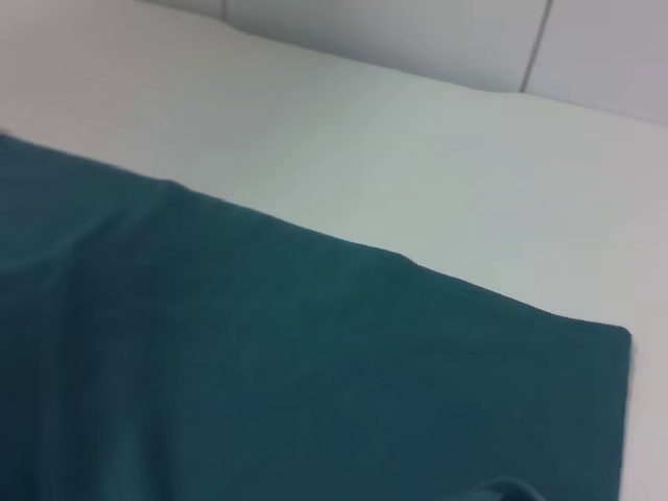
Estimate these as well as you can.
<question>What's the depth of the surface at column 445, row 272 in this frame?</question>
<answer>Roughly 468 millimetres from the viewpoint.</answer>
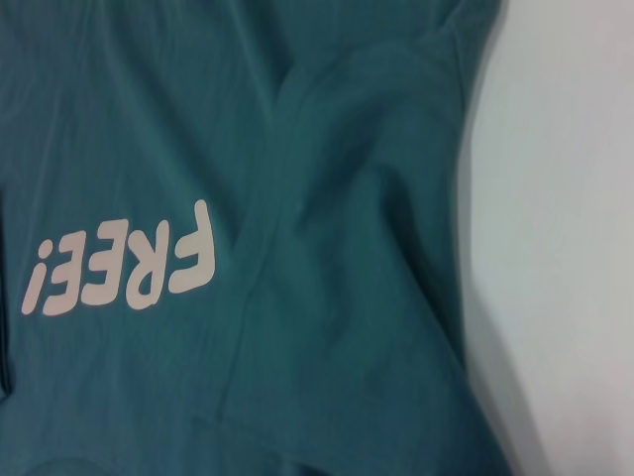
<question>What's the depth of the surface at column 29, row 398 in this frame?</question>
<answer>Roughly 367 millimetres from the viewpoint.</answer>
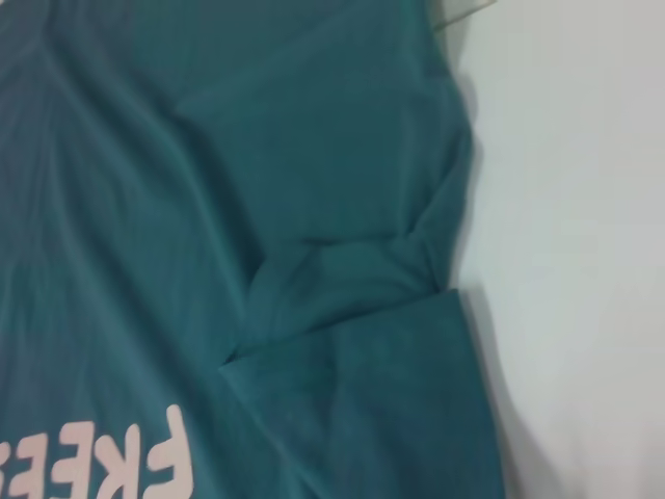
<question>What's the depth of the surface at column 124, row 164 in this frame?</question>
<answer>Roughly 431 millimetres from the viewpoint.</answer>
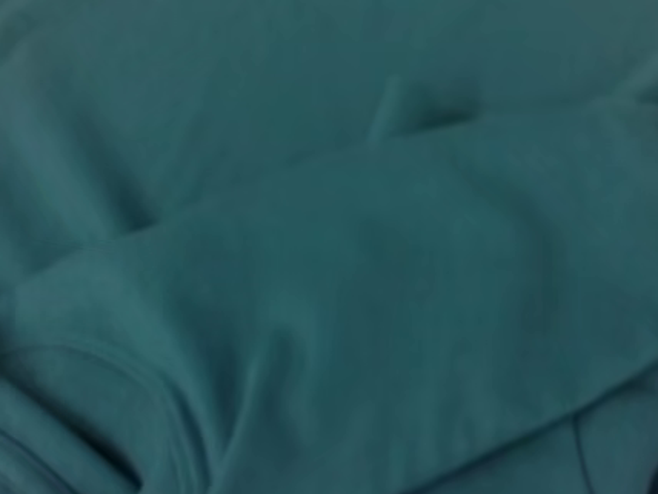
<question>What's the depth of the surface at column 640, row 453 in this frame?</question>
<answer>Roughly 219 millimetres from the viewpoint.</answer>
